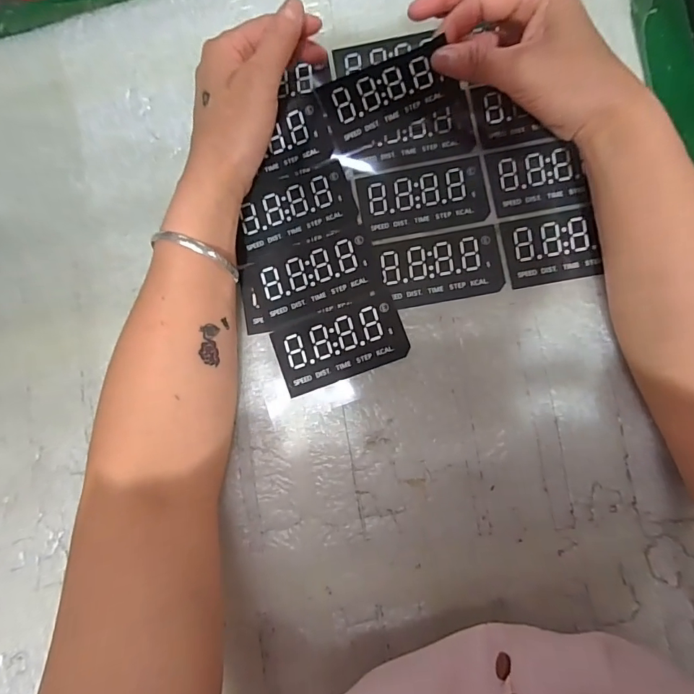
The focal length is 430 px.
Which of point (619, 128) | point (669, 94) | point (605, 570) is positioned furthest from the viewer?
point (669, 94)

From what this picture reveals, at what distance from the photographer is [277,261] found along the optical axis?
313 mm

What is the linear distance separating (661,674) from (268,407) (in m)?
0.251

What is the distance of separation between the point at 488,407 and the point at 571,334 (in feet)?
0.251

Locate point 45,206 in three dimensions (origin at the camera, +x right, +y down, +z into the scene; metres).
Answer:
(-0.235, -0.109, 0.330)

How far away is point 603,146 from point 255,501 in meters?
0.320

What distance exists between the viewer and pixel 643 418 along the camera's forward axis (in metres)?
0.294

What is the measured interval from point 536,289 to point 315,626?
0.277 metres

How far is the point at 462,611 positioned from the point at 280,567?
0.125 m

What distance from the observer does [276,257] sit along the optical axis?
0.314 meters

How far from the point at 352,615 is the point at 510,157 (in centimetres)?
34.1

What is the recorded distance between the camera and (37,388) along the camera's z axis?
1.027ft

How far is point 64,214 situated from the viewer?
329 millimetres

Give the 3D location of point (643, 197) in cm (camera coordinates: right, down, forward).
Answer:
(17.5, -8.8, 25.6)

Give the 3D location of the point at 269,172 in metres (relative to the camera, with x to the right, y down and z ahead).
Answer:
(-0.058, -0.130, 0.321)

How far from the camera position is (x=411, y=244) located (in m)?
0.311

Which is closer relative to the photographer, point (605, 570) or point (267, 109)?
point (267, 109)

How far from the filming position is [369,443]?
0.300 meters

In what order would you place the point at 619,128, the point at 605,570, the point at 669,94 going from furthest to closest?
the point at 669,94
the point at 605,570
the point at 619,128

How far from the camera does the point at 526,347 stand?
0.302 metres

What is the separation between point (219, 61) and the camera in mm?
256

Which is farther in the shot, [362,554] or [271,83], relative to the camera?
[362,554]
